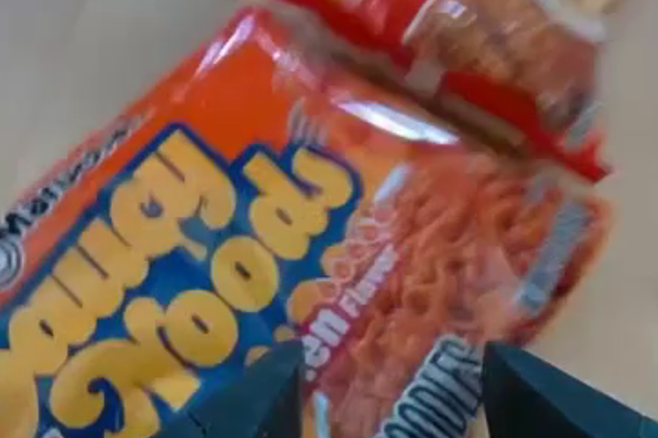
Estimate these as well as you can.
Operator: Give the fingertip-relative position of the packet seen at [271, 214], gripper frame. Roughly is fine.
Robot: 24 millimeters left, 22 millimeters up and 24 millimeters forward
